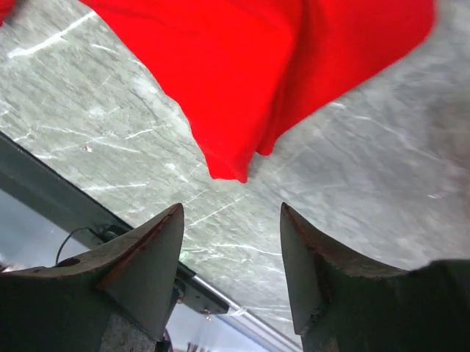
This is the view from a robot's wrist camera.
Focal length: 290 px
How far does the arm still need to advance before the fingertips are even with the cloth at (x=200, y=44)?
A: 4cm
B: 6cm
B
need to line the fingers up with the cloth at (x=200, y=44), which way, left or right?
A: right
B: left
B
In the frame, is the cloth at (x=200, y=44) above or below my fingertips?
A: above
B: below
A
